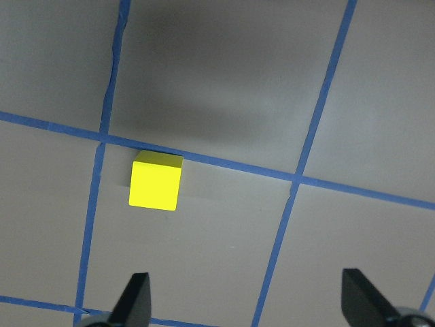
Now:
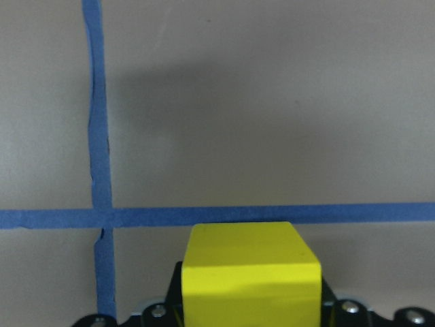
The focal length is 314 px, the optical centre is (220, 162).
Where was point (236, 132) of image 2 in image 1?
[178, 100]
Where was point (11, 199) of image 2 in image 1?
[61, 115]
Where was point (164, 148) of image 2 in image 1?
[141, 102]
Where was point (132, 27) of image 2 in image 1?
[132, 39]
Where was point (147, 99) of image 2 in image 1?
[136, 76]
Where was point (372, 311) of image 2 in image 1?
on the gripper
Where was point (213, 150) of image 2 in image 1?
[165, 107]
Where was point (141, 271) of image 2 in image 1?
[123, 161]
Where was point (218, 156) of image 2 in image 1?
[167, 110]
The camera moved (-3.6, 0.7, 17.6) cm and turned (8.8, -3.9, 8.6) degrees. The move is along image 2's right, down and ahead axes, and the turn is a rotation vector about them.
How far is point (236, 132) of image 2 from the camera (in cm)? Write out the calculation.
In image 1: (178, 100)
Lens distortion: small
Corrected for the turn = (178, 100) rotated by (-8.8, 3.9, -8.6) degrees = (195, 154)
Disparity in x = 195 − 236 = -41 px
Pixels from centre = 195 − 220 = -25 px
Depth = (focal length × move right − pixels from centre × move ahead) ÷ disparity = (314 × (-3.6) − (-25) × 17.6) ÷ (-41) = (-1130.4 − (-440)) ÷ (-41) = -690.4 ÷ (-41) = 16.8 cm
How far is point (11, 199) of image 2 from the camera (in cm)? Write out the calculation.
In image 1: (61, 115)
Lens distortion: small
Corrected for the turn = (61, 115) rotated by (-8.8, 3.9, -8.6) degrees = (86, 186)
Disparity in x = 86 − 11 = 75 px
Pixels from centre = 86 − 220 = -134 px
Depth = (focal length × move right − pixels from centre × move ahead) ÷ disparity = (314 × (-3.6) − (-134) × 17.6) ÷ 75 = (-1130.4 − (-2358.4)) ÷ 75 = 1228 ÷ 75 = 16.4 cm
